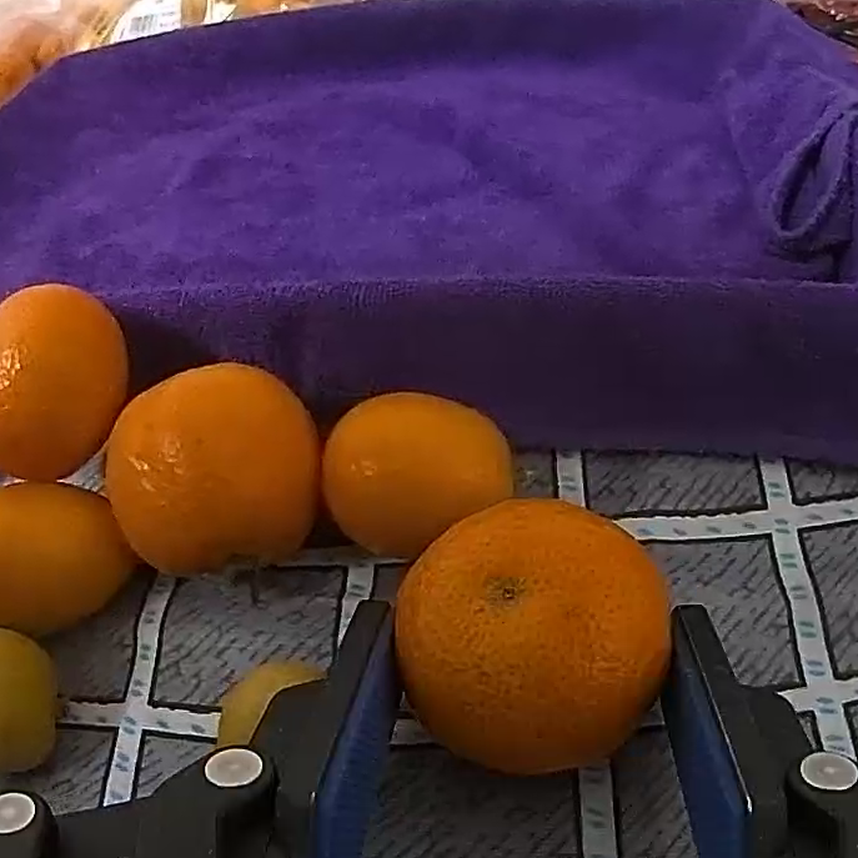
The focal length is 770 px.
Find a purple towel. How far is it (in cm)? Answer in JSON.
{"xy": [625, 217], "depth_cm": 21.5}
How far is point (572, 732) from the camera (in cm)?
9.7
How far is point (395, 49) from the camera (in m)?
0.290
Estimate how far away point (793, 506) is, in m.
0.149
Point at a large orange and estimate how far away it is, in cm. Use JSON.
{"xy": [533, 617], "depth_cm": 9.9}
